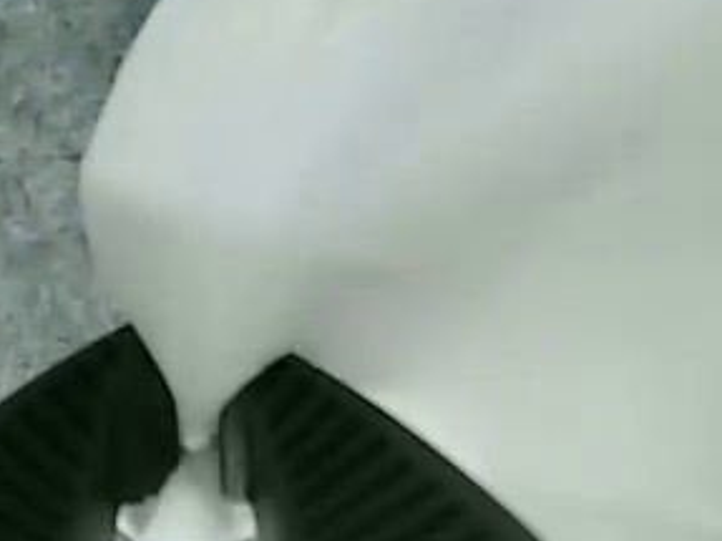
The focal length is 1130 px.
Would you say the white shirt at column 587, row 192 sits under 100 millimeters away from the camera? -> No.
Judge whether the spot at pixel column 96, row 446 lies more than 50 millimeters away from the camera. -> Yes.
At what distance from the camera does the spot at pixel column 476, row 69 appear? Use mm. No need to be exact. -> 127
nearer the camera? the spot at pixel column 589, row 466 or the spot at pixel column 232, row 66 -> spot at pixel column 232, row 66
